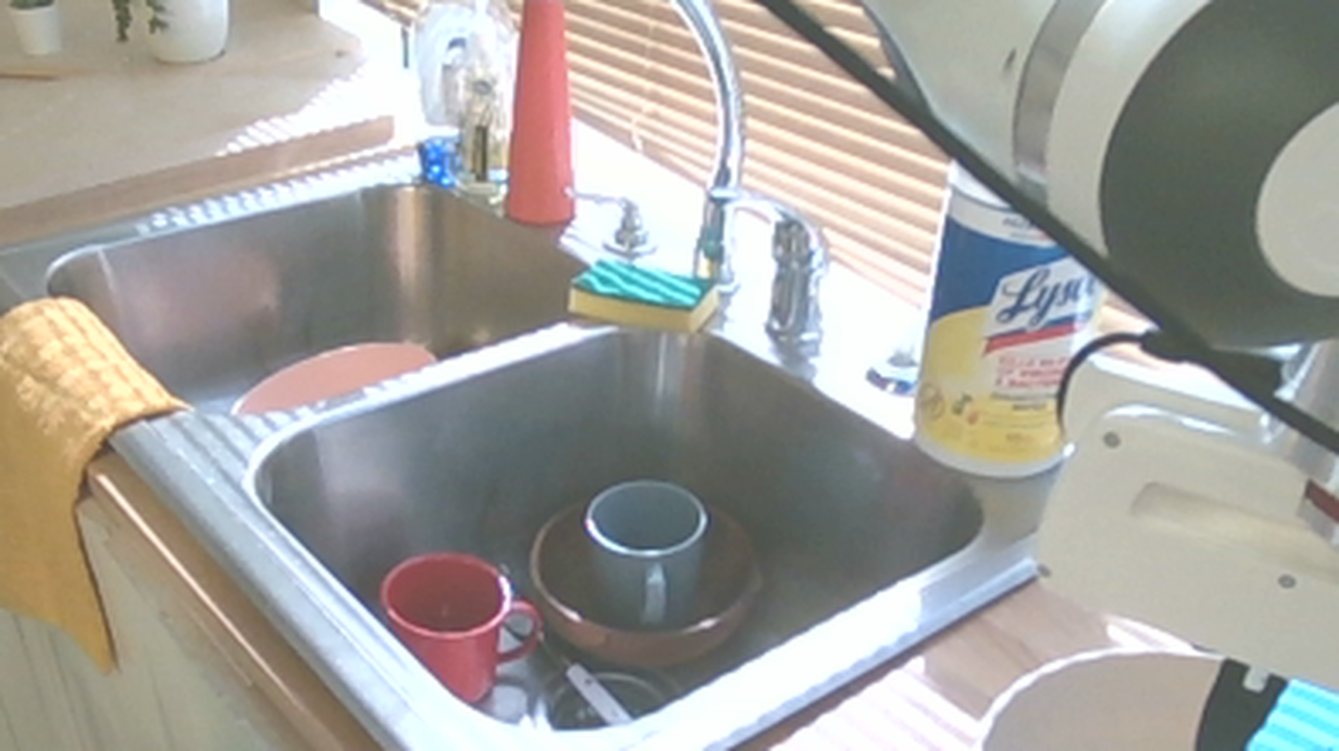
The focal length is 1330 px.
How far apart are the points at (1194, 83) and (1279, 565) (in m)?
0.185
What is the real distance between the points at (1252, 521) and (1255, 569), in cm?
1.5
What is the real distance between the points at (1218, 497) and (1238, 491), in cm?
0.8
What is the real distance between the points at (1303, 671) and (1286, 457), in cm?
7.1
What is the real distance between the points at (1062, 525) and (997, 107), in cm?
15.5
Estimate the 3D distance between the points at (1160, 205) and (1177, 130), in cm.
1.5
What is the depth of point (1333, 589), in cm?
39.1
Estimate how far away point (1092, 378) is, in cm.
42.2
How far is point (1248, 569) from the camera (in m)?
0.404
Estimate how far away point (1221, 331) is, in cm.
29.5
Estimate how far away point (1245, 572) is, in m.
0.405
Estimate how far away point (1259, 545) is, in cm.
40.1
